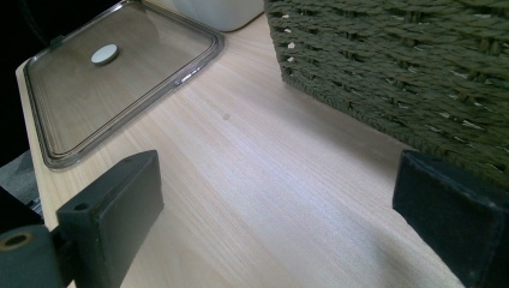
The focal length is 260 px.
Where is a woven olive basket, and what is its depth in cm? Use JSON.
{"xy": [400, 61], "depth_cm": 11.4}
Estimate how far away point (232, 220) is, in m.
0.15
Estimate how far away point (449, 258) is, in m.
0.07
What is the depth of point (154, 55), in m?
0.29
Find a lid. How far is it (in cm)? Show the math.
Position in the image: (97, 77)
Edge pixels: (36, 123), (180, 15)
Size in the image = √((180 - 36)² + (123 - 15)²) = 180 px
Actual size ≈ 20.4 cm
Distance = focal length · actual size / size in the image = 260 · 20.4 / 180 = 29.5 cm
